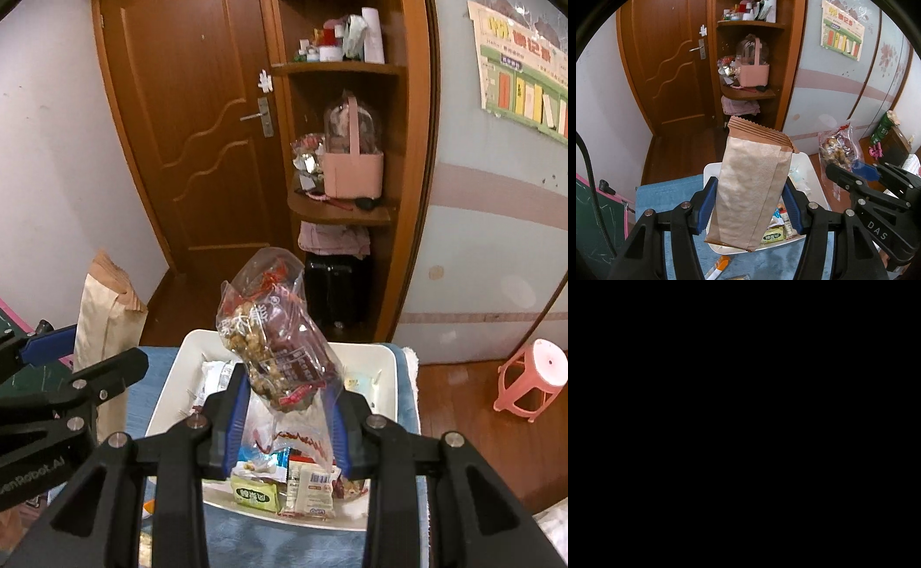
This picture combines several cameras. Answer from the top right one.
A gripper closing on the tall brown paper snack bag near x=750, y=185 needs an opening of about 5.1 centimeters.
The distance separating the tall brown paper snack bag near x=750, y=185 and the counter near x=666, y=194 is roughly 40.4 centimeters.
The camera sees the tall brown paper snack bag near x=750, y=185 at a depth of 9.7 centimeters.
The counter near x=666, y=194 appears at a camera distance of 36.4 centimeters.
